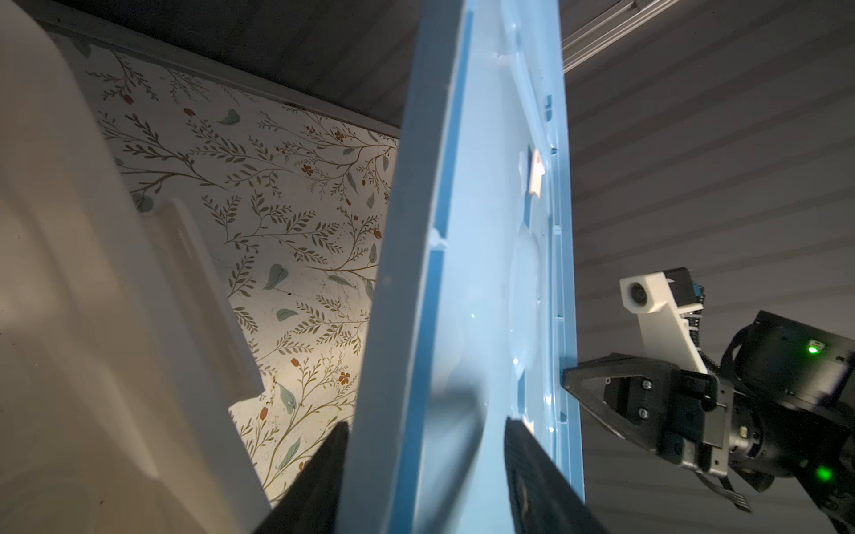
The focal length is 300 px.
<question>What's the camera depth reading for the lid at pixel (414, 486)? Tell me briefly.</question>
<answer>Looks like 6.7cm.</answer>
